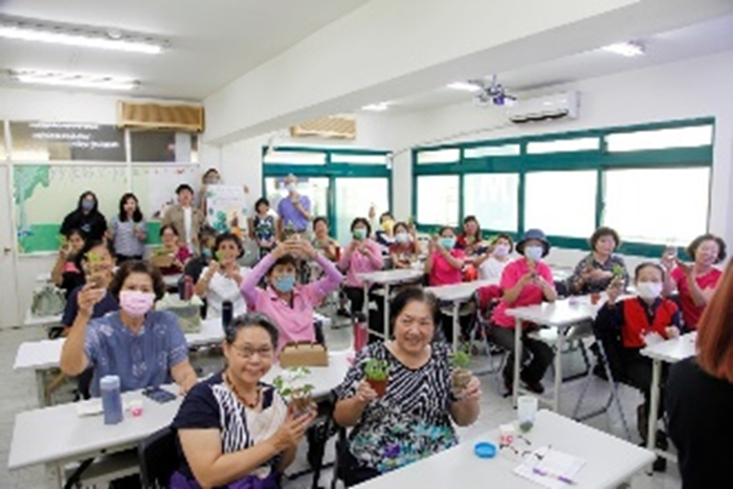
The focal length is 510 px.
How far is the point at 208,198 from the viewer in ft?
25.0

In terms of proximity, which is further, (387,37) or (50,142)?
(50,142)

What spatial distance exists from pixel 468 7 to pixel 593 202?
480cm

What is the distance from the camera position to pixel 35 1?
3721 mm

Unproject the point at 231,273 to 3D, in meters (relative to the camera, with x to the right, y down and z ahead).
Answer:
(-1.08, 0.24, 4.08)

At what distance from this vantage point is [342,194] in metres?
9.79

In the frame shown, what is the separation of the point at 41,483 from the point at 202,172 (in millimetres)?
5679

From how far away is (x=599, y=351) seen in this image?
151 inches

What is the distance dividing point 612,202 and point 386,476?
626 cm

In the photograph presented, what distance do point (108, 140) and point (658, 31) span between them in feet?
23.0

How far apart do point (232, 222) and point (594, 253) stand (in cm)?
517

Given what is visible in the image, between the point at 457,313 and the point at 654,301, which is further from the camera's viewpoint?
the point at 457,313

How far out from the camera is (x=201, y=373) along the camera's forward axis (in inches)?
141

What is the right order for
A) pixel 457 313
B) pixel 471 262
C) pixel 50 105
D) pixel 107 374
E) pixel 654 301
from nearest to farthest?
1. pixel 107 374
2. pixel 654 301
3. pixel 457 313
4. pixel 471 262
5. pixel 50 105

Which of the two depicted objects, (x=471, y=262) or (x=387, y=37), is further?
(x=471, y=262)

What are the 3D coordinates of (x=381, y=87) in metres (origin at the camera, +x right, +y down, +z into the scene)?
(0.12, -1.24, 4.00)

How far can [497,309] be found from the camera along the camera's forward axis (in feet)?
14.7

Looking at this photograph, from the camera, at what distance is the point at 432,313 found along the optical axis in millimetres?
2109

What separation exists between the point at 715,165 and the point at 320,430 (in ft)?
17.6

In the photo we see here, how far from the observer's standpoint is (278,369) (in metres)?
2.72

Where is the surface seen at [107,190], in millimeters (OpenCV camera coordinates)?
(-3757, -789, 7359)

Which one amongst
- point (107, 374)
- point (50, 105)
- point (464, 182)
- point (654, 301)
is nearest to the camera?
point (107, 374)

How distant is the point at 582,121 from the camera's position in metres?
6.92
